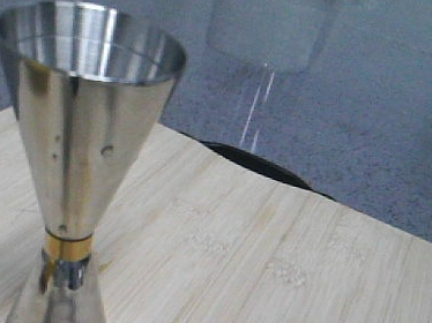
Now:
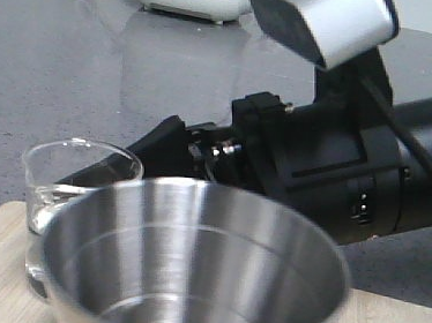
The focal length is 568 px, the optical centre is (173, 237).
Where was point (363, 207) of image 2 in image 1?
moved
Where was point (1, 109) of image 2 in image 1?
hidden
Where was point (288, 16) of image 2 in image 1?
moved
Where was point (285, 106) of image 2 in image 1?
moved
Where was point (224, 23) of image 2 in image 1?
out of view
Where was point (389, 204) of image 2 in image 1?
moved
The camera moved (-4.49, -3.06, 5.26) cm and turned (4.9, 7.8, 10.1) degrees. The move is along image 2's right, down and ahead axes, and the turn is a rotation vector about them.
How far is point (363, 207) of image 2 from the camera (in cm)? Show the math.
Match in image 1: it moved, so can't triangulate
Estimated depth ≈ 23.3 cm
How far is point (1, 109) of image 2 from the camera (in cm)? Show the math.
Match in image 1: hidden, so can't triangulate
Estimated depth ≈ 46.3 cm
